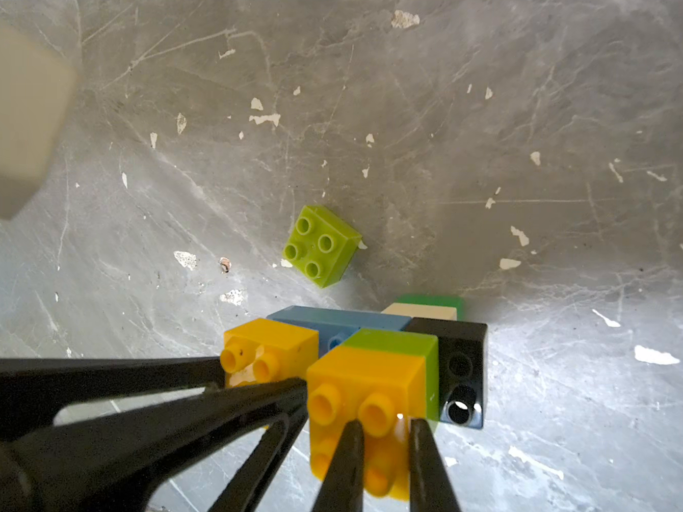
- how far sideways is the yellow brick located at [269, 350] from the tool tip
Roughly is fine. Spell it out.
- four centimetres to the left
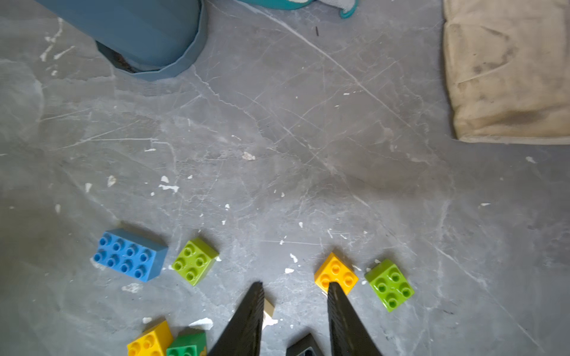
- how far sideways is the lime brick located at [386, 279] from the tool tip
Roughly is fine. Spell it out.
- nine centimetres to the right
